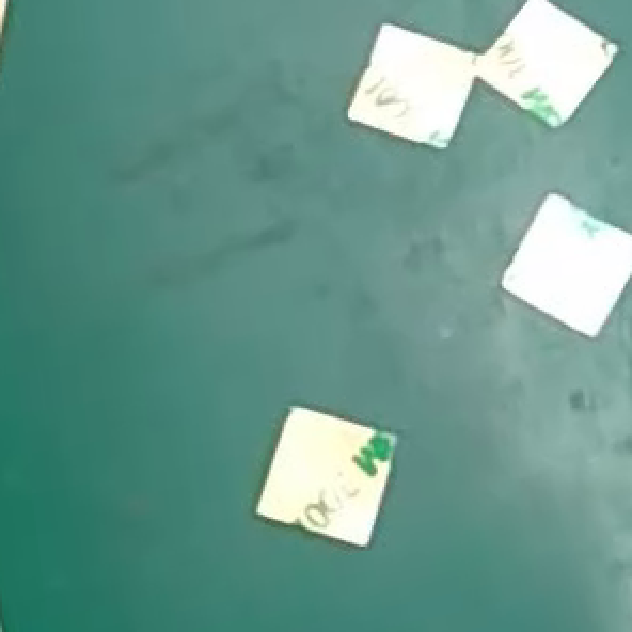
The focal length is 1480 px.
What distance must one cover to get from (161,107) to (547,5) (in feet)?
0.191

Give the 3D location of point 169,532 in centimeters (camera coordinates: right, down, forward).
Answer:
(-1.9, 2.9, 20.4)

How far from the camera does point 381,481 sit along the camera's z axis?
203 mm

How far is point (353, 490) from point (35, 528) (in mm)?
43

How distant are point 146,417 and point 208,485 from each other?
1.3 cm

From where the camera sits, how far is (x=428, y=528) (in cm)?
20.1

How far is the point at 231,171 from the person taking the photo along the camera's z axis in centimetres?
21.5

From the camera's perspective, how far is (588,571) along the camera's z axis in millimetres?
197

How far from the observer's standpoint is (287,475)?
0.204 m

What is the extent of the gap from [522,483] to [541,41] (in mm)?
63

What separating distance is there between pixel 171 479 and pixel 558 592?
0.054 metres

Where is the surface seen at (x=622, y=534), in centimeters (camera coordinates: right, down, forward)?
(4.1, 2.9, 19.8)

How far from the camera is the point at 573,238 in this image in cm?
20.6

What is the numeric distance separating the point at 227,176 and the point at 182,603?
0.195ft

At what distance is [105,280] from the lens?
0.700 ft

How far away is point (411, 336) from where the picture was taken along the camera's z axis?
206mm

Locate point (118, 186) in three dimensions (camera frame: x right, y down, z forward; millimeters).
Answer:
(-28, -19, 215)

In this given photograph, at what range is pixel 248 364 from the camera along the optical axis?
0.209m
